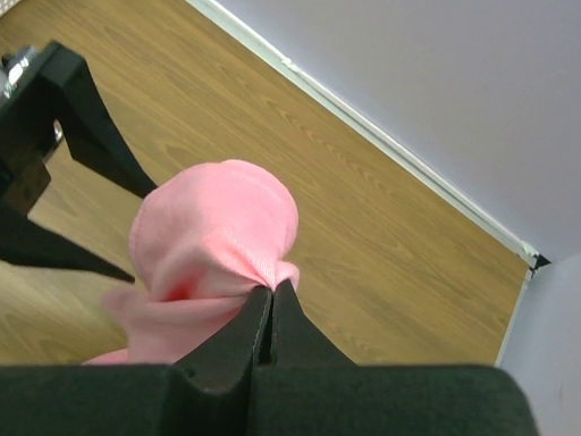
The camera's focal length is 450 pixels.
lens-to-point at [0, 109] distance - 20 cm
the point at [426, 78] camera range - 65 cm
spatial distance the point at [0, 109] to the point at [330, 270] - 47 cm
